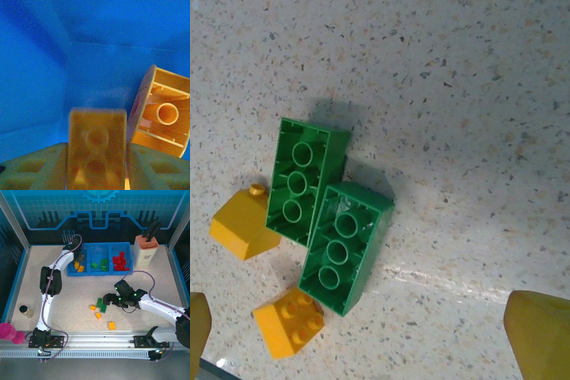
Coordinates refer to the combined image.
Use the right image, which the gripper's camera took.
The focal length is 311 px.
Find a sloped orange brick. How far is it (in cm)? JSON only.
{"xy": [245, 228], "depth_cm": 18.1}
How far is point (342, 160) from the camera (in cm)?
16.8
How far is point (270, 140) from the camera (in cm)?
19.6
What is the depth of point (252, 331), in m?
0.231
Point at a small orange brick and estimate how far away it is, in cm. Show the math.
Location: (290, 321)
Endpoints: (276, 299), (304, 346)
Apparent span = √((304 - 276)² + (346 - 299)²) = 55 px
True span ≈ 3.2 cm
Depth = focal length · true span / apparent span = 311 · 3.2 / 55 = 18.1 cm
